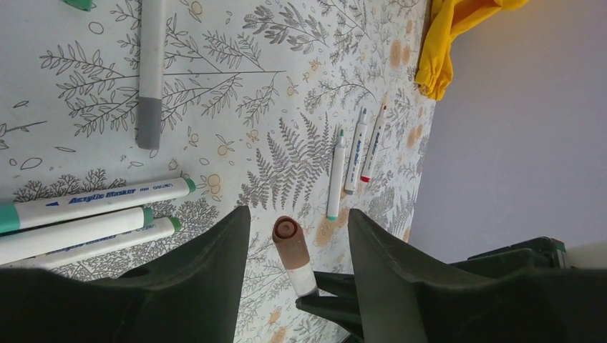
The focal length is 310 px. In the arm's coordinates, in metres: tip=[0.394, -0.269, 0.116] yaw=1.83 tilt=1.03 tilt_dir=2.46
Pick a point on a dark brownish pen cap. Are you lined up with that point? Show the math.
Dark brownish pen cap: at (287, 232)
Spot straight below the gripper: (176, 171)
Error right in the image ≈ -0.023 m, ignoring height (the point only appears right of the landing spot because of the viewpoint)
Error up in the image ≈ 0.004 m
Image right, in the arm's axes = (cos(yaw), sin(yaw)) = (cos(1.83), sin(1.83)) = (-0.256, 0.967)
Image up, in the arm's axes = (-sin(yaw), cos(yaw)) = (-0.967, -0.256)
Move = error right × image right + error up × image up = -0.023 × (-0.256, 0.967) + 0.004 × (-0.967, -0.256) = (0.002, -0.023) m
Target = tip + move = (0.394, -0.269) + (0.002, -0.023) = (0.396, -0.292) m
Distance to move = √(0.002² + (-0.023)²) = 0.023 m
Lined up (within 0.02 m)? 0.023 ≥ 0.02, so no
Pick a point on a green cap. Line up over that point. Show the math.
Green cap: at (173, 219)
Spot straight below the gripper: (176, 171)
Error right in the image ≈ -0.010 m
Error up in the image ≈ -0.030 m
Image right, in the arm's axes = (cos(yaw), sin(yaw)) = (cos(1.83), sin(1.83)) = (-0.256, 0.967)
Image up, in the arm's axes = (-sin(yaw), cos(yaw)) = (-0.967, -0.256)
Move = error right × image right + error up × image up = -0.010 × (-0.256, 0.967) + (-0.030) × (-0.967, -0.256) = (0.032, -0.002) m
Target = tip + move = (0.394, -0.269) + (0.032, -0.002) = (0.426, -0.271) m
Distance to move = √(0.032² + (-0.002)²) = 0.032 m
Lined up before moving (within 0.02 m)? 0.032 ≥ 0.02, so no
